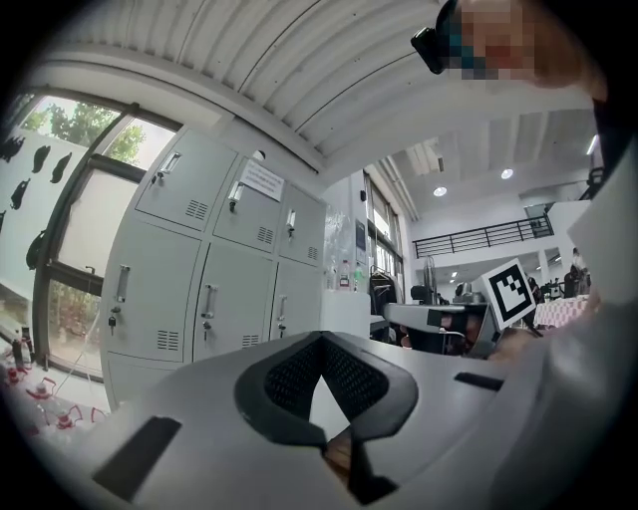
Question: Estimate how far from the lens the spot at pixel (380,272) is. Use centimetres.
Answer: About 238.5 cm.

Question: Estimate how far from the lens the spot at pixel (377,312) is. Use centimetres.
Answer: About 211.6 cm.

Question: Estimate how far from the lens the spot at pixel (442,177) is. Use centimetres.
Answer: About 407.2 cm.

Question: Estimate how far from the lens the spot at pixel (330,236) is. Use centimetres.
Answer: About 106.1 cm.

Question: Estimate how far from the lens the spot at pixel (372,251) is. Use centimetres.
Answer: About 318.3 cm.

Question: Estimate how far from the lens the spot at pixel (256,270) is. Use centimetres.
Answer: About 59.2 cm.

